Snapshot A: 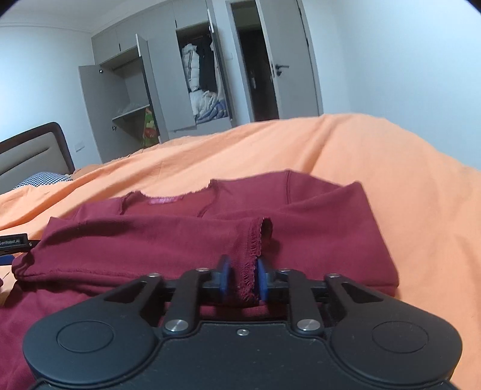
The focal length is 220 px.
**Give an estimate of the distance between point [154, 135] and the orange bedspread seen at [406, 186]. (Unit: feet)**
9.8

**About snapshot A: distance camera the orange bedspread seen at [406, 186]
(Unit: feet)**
0.8

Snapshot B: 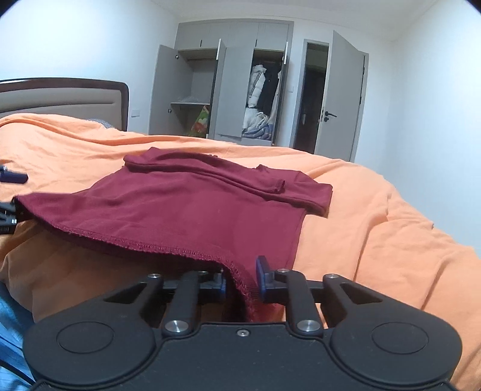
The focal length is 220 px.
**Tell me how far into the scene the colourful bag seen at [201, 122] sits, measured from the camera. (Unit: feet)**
10.1

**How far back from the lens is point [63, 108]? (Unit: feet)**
4.2

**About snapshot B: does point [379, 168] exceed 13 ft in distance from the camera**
No

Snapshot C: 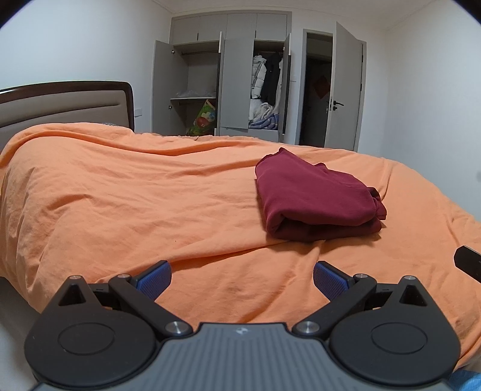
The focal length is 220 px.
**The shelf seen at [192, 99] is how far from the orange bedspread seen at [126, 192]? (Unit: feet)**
10.1

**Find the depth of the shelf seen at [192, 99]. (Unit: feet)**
9.8

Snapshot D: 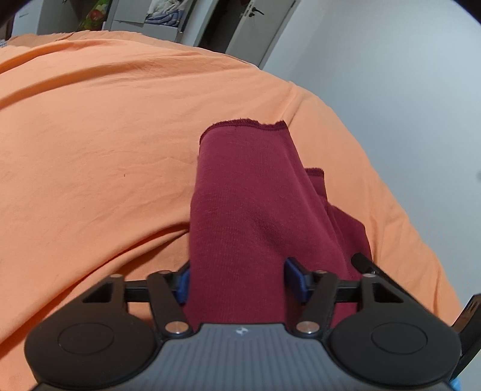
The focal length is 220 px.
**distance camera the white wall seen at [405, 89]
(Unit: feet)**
3.5

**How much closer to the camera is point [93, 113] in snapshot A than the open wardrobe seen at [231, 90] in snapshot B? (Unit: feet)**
1.8

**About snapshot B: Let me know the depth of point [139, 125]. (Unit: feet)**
8.6

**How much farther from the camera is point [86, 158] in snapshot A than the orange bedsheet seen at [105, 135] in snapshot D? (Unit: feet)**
6.4

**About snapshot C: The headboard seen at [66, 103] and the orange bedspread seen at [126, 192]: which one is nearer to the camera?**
orange bedspread

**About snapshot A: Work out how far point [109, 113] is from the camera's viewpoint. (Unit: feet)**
8.3

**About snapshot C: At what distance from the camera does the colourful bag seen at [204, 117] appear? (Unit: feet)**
9.6

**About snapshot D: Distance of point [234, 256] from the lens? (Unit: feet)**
0.4

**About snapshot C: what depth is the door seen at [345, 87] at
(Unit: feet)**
7.0

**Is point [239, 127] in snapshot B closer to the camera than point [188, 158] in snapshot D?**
No

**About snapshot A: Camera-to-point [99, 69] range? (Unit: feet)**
7.2

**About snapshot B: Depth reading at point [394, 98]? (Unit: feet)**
6.8

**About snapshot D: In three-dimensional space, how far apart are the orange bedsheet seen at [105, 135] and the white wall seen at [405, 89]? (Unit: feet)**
5.5

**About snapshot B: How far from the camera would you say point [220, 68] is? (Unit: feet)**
8.2

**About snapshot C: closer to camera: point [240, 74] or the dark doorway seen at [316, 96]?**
point [240, 74]

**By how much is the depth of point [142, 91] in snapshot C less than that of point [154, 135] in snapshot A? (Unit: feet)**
1.2

